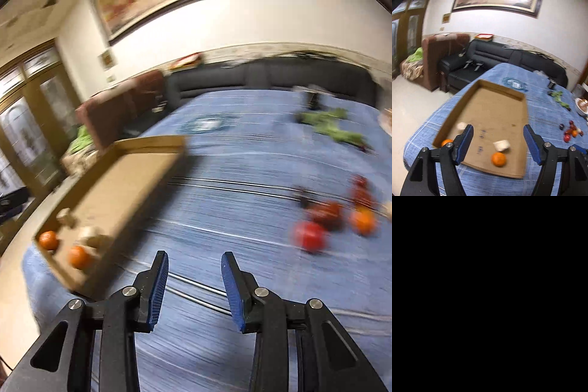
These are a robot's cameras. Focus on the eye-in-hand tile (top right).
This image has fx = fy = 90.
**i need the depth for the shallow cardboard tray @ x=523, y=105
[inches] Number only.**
13.1

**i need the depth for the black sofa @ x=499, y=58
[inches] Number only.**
53.9

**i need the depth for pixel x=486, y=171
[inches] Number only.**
5.1

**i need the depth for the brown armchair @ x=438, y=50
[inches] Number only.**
43.0

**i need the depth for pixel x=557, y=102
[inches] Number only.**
17.2

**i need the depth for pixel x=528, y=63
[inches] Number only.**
49.3

